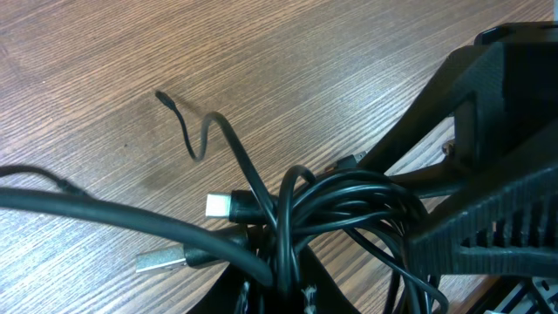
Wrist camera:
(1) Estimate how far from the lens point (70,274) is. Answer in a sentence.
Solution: The distance from the camera to point (70,274) is 21.9 cm.
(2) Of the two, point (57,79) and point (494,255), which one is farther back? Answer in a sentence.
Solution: As for point (57,79) and point (494,255), the farther away is point (57,79).
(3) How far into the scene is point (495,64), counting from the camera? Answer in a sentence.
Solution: The estimated depth of point (495,64) from the camera is 10.7 cm.
